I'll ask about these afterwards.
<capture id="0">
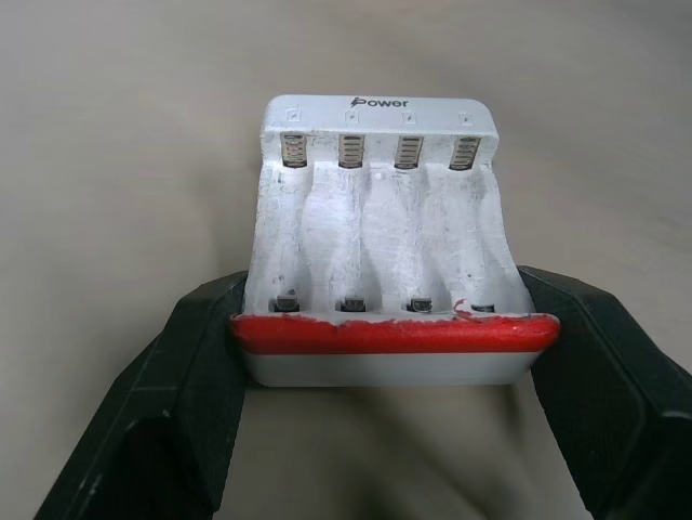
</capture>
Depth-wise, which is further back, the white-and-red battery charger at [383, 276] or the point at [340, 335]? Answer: the white-and-red battery charger at [383, 276]
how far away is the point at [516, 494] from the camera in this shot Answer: 0.09 metres
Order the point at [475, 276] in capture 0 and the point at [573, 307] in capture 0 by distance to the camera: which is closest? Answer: the point at [573, 307] in capture 0
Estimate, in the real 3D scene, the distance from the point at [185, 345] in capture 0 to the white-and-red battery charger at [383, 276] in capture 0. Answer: 0.05 metres
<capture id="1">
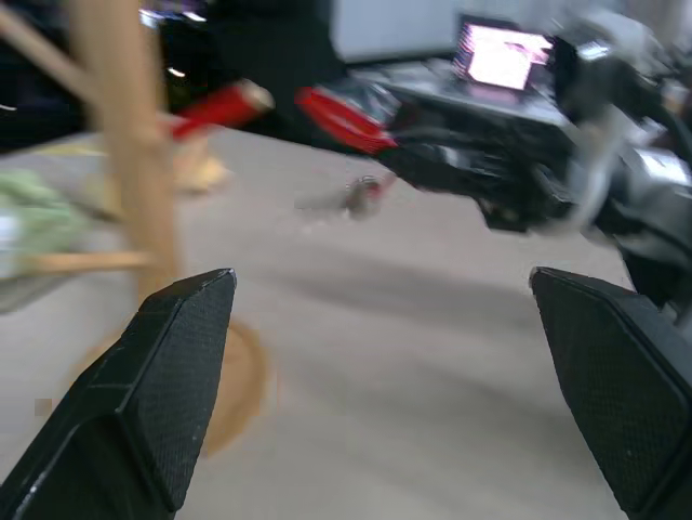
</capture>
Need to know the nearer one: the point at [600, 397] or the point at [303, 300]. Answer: the point at [600, 397]
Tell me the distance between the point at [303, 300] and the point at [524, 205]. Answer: 0.20 metres
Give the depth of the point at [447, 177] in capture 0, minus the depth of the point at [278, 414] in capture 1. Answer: -0.17 metres
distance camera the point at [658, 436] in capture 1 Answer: 0.06 metres
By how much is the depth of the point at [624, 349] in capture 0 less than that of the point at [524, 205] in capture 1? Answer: 0.19 metres
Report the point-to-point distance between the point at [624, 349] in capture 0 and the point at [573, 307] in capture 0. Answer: 0.01 metres
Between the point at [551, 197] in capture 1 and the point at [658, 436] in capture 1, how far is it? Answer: 0.20 metres
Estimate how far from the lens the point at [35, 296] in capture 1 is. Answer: 0.37 metres
